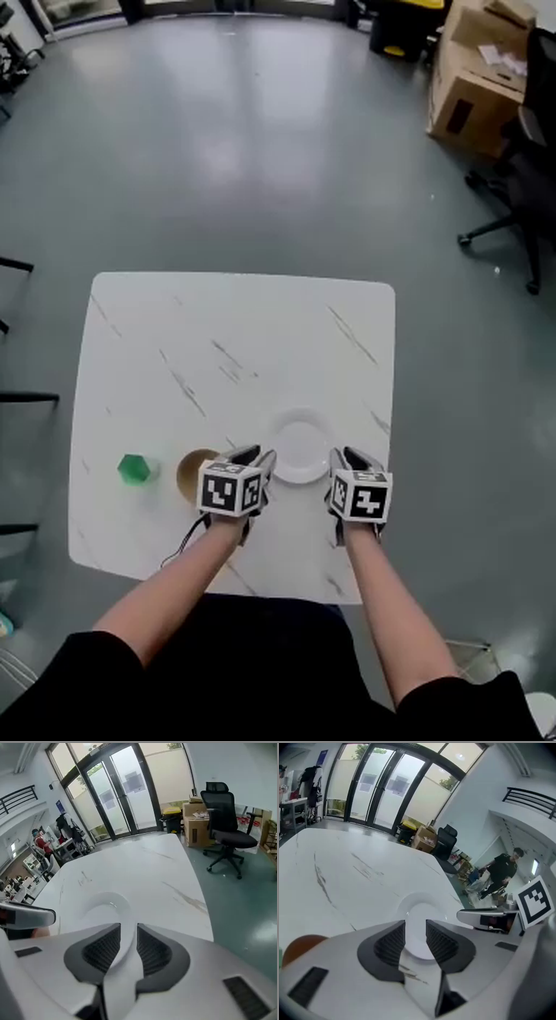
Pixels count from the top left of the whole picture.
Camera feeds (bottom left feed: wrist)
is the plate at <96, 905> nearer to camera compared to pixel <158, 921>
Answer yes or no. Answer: no
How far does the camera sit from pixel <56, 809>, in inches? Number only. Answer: 78
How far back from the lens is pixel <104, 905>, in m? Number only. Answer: 0.19
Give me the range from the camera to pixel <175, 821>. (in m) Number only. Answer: 1.81
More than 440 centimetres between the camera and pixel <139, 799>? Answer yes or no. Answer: no
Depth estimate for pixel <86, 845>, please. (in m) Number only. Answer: 2.86
